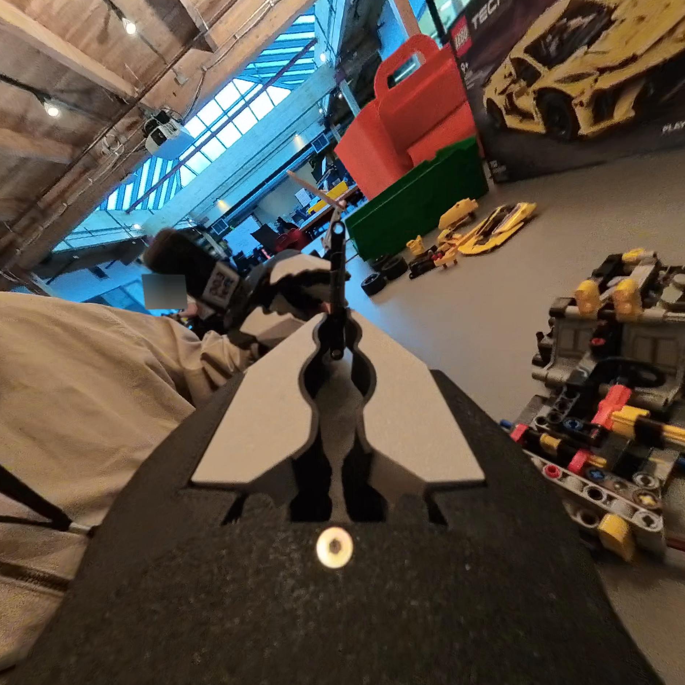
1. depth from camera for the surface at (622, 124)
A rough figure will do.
35 centimeters.
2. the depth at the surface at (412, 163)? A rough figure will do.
76 centimeters.
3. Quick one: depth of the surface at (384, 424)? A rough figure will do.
8 centimeters.
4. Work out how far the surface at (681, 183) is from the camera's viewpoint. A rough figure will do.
28 centimeters.
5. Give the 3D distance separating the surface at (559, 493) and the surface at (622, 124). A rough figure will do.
45 centimeters.
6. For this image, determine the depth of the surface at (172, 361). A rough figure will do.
45 centimeters.
